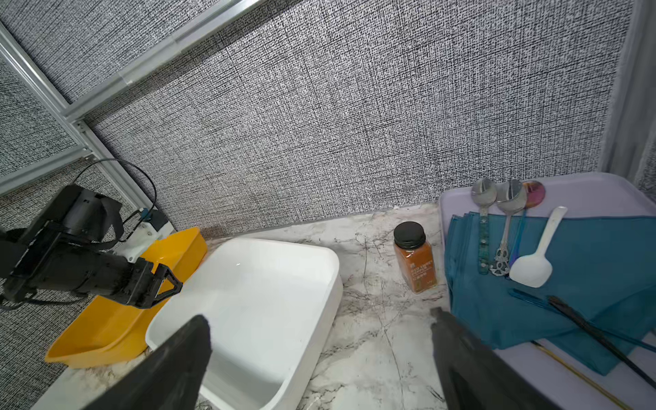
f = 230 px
Advance the TCP 100 millimetres along its approach direction: would it remain short of the spice jar?
a) Yes
b) No
Answer: a) Yes
Which way is the spice jar from the fingertips, left or right, and how far?
a) left: 133 millimetres
b) right: 133 millimetres
Answer: b) right: 133 millimetres
